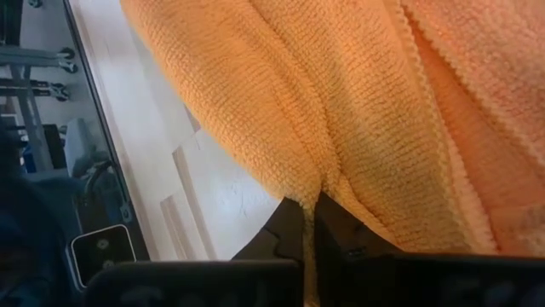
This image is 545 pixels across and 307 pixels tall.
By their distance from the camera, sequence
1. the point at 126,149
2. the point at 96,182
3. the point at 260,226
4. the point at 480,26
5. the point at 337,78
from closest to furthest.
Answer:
the point at 480,26 → the point at 337,78 → the point at 260,226 → the point at 126,149 → the point at 96,182

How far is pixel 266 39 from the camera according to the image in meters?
0.105

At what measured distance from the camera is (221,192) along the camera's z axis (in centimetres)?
16.1

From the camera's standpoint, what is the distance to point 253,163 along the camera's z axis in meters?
0.096

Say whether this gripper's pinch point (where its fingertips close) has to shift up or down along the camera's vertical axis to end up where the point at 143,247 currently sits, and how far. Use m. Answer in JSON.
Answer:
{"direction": "down", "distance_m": 0.063}

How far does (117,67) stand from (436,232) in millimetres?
255

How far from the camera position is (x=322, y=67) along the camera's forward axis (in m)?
0.097

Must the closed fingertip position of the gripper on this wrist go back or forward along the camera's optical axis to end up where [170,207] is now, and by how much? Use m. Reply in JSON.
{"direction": "forward", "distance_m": 0.092}

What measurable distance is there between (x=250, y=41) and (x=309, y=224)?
71 millimetres

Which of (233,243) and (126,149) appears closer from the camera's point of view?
(233,243)

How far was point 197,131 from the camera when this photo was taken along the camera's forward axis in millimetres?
169

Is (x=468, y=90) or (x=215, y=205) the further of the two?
(x=215, y=205)

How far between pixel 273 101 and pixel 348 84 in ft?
0.087

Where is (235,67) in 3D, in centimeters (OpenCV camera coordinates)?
(-1.4, -3.2, 10.2)

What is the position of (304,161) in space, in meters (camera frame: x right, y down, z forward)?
(0.010, 0.002, 0.094)

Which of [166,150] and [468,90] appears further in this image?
[166,150]

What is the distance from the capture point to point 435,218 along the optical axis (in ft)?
0.274

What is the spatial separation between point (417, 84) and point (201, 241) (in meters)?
0.155

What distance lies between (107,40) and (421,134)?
10.39 inches

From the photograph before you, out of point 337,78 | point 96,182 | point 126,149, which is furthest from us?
point 96,182

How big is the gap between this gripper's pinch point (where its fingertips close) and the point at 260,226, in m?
0.044

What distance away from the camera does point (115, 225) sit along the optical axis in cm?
25.5

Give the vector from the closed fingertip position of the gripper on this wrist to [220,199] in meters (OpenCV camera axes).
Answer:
(-0.041, 0.008, 0.053)

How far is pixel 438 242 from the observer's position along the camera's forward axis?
3.35 inches

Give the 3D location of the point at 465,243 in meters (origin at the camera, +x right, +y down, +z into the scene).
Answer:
(0.056, 0.026, 0.080)

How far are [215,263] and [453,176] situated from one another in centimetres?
7.4

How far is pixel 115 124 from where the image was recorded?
0.246 m
